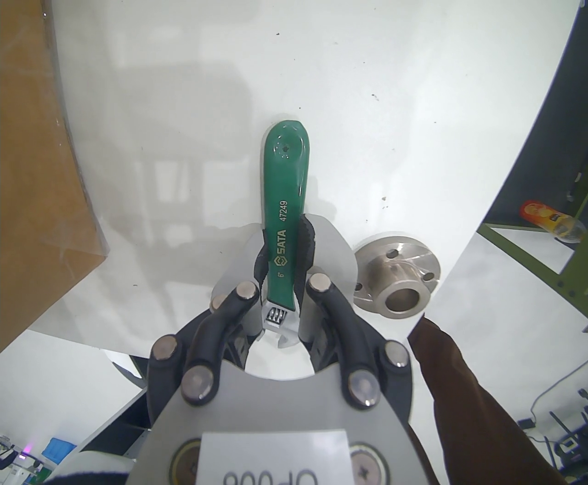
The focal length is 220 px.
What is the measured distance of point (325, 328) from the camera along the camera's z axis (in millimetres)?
80

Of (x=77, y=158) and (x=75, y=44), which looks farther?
(x=77, y=158)

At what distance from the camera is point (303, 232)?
11.0cm

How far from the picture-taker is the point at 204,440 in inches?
1.80

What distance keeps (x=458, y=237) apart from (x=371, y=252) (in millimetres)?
51

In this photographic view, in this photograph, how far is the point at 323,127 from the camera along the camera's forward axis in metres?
0.101

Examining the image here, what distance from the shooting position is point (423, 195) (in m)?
0.113

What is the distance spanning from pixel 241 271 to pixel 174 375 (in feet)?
0.146

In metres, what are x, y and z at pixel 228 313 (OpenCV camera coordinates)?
(-0.021, 0.028, 0.078)

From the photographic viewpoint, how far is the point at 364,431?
0.162 feet

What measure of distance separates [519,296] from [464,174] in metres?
1.277

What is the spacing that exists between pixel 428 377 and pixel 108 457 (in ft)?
2.613

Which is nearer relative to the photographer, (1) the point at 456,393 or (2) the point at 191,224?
(2) the point at 191,224

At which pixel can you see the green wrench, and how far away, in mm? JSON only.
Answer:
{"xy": [285, 165], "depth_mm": 102}

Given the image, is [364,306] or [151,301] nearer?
[364,306]

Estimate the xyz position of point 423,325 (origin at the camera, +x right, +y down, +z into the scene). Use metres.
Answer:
(0.460, 0.307, 0.711)

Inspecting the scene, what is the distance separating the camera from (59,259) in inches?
4.38

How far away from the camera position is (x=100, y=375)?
4.500 ft
